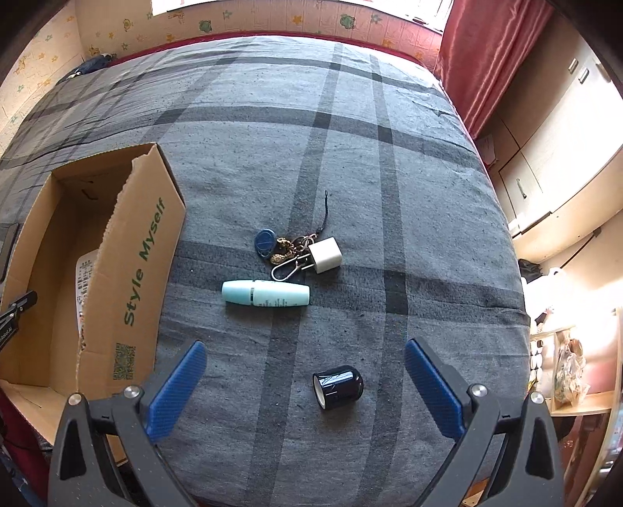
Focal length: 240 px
**For grasp planning: is the width of the pale blue tube more than 1 centimetre?**
Yes

**Along the camera's axes, how far is it from the pale blue tube at (266, 293) to the small white charger cube at (326, 256) in each of left/right, up/down and forward/back? Use cm.**
right 6.0; up 3.8; forward 2.0

